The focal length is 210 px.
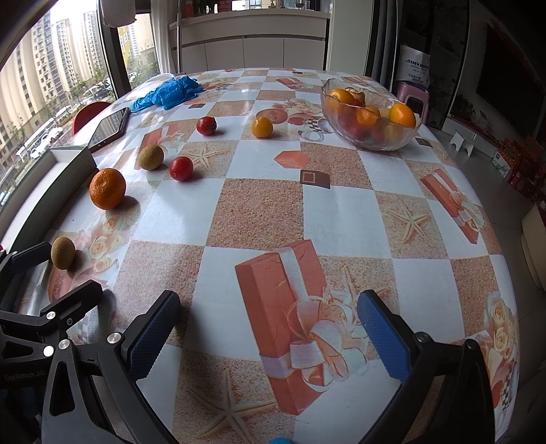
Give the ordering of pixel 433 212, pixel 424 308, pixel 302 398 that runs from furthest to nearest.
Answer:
1. pixel 433 212
2. pixel 424 308
3. pixel 302 398

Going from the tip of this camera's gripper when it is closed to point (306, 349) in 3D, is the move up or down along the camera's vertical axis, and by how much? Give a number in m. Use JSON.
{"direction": "down", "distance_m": 0.025}

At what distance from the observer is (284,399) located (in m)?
0.082

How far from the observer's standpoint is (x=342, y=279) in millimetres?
120

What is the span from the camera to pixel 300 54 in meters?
1.065

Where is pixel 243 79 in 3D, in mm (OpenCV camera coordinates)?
(-55, -350, 379)

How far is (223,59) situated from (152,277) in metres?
1.667

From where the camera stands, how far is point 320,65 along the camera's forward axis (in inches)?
44.06

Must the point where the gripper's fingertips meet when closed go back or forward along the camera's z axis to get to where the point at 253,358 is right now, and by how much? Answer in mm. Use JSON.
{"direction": "back", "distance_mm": 34}

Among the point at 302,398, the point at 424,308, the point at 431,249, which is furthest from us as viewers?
the point at 431,249

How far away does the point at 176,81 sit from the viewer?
29.8 cm

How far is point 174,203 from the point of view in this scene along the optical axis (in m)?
0.157

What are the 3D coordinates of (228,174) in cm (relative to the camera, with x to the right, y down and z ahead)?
(-3.4, -5.1, 17.5)

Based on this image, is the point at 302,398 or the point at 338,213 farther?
the point at 338,213

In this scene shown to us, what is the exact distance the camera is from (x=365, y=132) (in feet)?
0.580

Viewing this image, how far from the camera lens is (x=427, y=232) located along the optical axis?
0.139 metres

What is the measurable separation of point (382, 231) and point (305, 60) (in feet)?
5.157

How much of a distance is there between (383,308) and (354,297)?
2.8 centimetres

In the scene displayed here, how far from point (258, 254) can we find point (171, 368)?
8.7 cm

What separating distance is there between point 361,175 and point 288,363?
16.6 centimetres

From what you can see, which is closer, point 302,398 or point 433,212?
point 302,398

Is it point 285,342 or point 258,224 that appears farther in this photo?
point 258,224

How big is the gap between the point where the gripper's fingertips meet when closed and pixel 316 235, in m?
0.048

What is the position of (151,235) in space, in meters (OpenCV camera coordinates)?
(-0.086, 0.001, 0.139)

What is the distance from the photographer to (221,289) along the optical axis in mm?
117

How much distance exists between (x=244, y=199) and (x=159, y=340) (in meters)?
0.113

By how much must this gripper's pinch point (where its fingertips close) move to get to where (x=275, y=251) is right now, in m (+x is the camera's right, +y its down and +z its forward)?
(0.004, -0.025, 0.002)
